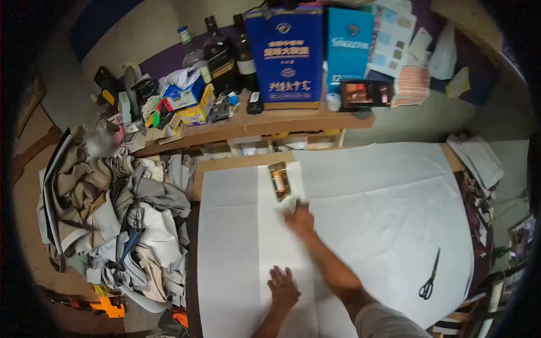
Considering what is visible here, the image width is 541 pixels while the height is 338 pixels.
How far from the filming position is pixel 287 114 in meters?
0.500

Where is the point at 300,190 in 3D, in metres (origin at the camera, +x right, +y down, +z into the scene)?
(0.096, 0.070, 0.712)

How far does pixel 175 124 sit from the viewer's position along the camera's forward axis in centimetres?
44.7

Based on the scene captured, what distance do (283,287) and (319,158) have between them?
0.554 m

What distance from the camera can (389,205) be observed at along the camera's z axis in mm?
628

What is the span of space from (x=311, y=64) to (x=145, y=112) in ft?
1.695

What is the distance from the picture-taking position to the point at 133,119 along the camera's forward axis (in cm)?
44.2

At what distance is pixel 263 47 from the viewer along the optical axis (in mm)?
312

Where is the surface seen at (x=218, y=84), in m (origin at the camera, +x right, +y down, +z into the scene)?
(-0.222, -0.336, 0.560)

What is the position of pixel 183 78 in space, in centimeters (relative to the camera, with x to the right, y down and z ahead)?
(-25.1, -25.5, 36.2)

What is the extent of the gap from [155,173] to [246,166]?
0.417 m

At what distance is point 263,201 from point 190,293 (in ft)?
1.774

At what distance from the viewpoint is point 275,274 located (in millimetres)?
547

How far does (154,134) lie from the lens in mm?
417

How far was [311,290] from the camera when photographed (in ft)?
1.695

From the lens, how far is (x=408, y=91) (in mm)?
545

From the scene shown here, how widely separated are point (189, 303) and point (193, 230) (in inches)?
13.92
